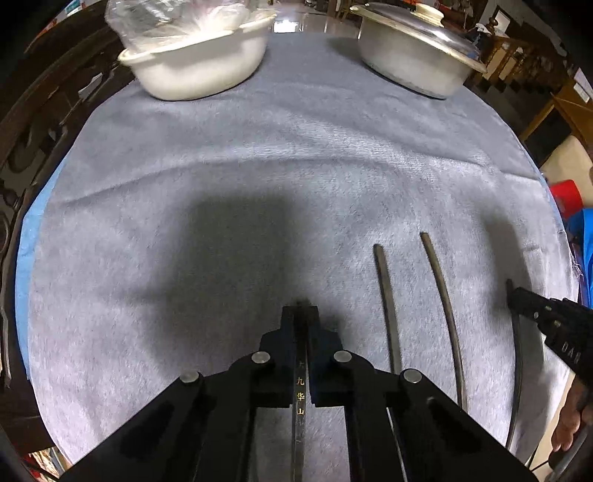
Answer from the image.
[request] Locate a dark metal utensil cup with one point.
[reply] I can't see the dark metal utensil cup here.
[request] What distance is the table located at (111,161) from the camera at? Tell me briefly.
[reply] Its depth is about 15.6 cm.
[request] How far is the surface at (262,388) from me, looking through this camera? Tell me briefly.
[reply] The depth is 6.6 cm.
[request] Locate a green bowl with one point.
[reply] I don't see the green bowl anywhere in the frame.
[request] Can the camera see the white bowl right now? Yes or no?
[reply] Yes
